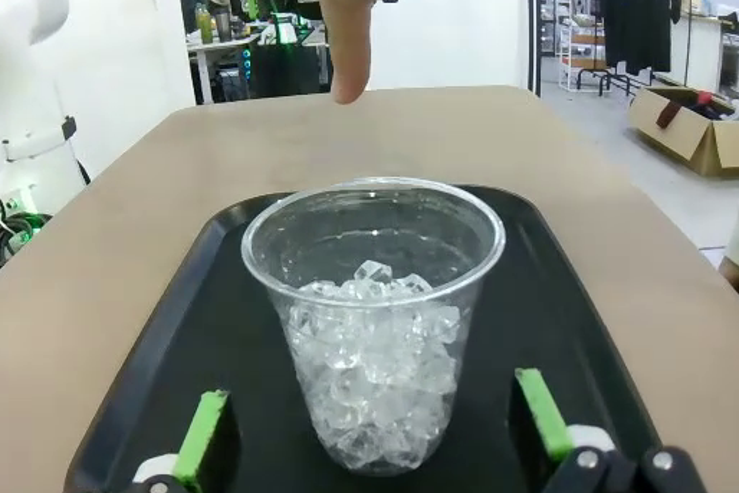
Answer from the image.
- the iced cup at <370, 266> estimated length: 11.0 centimetres
